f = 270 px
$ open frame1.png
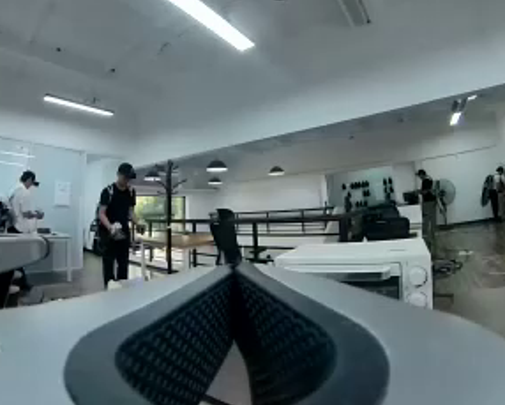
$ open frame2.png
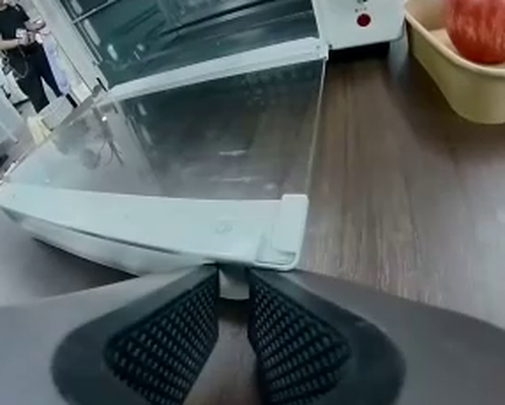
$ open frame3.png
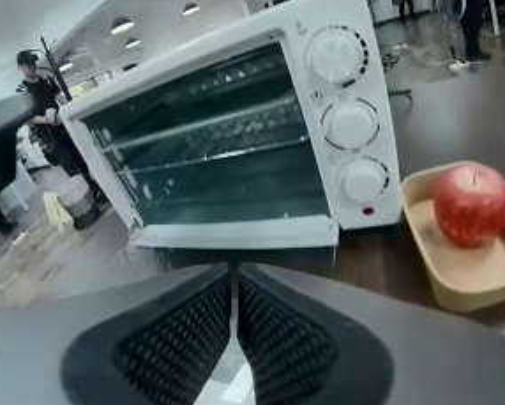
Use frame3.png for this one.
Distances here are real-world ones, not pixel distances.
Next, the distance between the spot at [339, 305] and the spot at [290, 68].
0.7 feet
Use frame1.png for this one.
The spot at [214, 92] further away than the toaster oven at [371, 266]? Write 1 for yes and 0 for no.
1
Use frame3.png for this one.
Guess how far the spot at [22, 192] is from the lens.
12.4 feet
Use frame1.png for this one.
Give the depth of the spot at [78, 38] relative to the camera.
9.8 feet
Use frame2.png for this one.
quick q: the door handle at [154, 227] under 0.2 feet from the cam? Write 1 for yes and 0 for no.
0
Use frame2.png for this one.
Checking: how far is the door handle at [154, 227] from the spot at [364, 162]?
0.4 feet
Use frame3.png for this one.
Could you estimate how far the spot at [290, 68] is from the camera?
0.7 feet
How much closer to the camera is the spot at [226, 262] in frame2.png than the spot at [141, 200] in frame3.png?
1.1 feet
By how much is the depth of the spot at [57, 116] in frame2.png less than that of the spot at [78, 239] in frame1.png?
9.1 feet
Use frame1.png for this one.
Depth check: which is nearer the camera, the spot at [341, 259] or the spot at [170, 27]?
the spot at [341, 259]
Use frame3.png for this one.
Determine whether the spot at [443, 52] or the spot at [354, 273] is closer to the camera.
the spot at [354, 273]
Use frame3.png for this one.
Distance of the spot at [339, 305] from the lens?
0.3 feet
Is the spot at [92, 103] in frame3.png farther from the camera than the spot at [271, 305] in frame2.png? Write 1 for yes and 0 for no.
1
